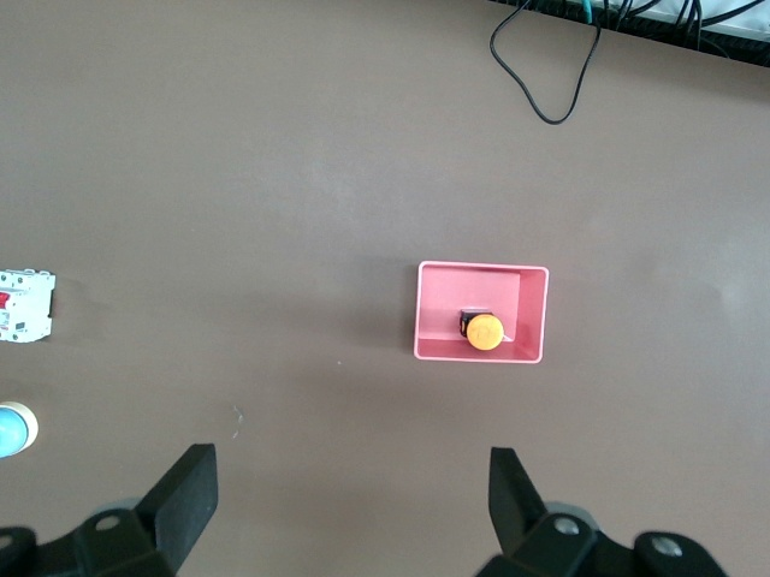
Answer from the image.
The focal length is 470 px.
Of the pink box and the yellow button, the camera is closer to the yellow button.
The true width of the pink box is 15.1 cm.
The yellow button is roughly 3.9 cm across.
